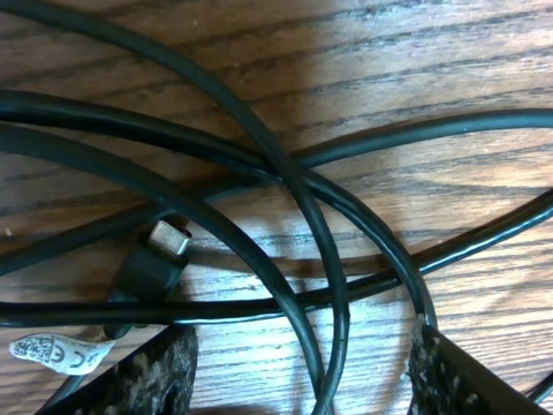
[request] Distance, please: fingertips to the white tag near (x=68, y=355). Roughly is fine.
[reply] Around 2 inches, I'd say.
